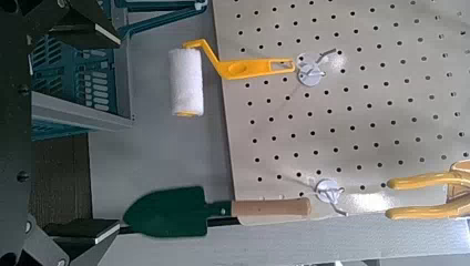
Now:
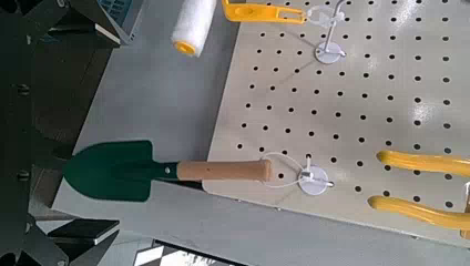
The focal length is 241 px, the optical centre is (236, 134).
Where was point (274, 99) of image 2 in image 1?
[275, 129]
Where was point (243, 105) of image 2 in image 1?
[250, 142]
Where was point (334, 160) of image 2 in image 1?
[339, 169]
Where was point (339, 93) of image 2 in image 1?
[329, 111]
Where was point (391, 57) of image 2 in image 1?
[362, 68]
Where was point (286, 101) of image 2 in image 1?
[287, 129]
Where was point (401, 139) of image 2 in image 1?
[385, 139]
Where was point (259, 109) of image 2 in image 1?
[266, 141]
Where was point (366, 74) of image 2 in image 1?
[346, 89]
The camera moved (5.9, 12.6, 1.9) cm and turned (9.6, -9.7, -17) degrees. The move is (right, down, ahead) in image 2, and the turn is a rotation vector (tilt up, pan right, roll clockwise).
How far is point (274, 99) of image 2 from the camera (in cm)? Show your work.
Match in image 1: (275, 129)
Lens distortion: small
Without the rotation = (275, 129) rotated by (-9.6, 9.7, 17) degrees = (312, 188)
Shift in y = 188 - 99 = 89 px
Pixels from centre = 188 - 134 = 54 px
Depth = (focal length * move down - pixels from centre * move ahead) / shift = (241 * 12.6 - 54 * 1.9) / 89 = (3036.6 - 102.6) / 89 = 2934 / 89 = 33.0 cm
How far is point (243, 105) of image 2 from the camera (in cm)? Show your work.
Match in image 1: (250, 142)
Lens distortion: small
Without the rotation = (250, 142) rotated by (-9.6, 9.7, 17) degrees = (283, 193)
Shift in y = 193 - 105 = 88 px
Pixels from centre = 193 - 134 = 59 px
Depth = (focal length * move down - pixels from centre * move ahead) / shift = (241 * 12.6 - 59 * 1.9) / 88 = (3036.6 - 112.1) / 88 = 2924.5 / 88 = 33.2 cm
